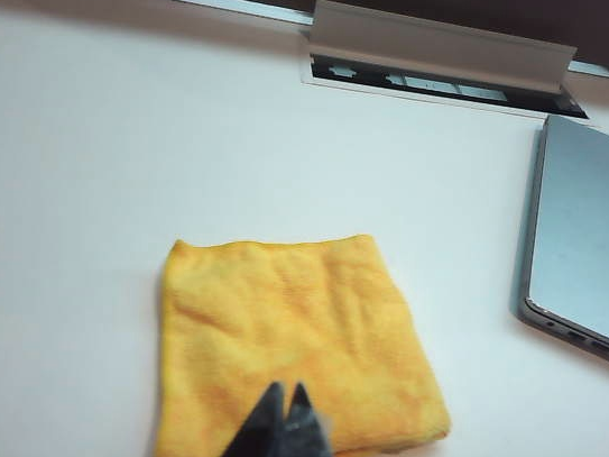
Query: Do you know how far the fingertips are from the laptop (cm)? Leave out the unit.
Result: 43.0
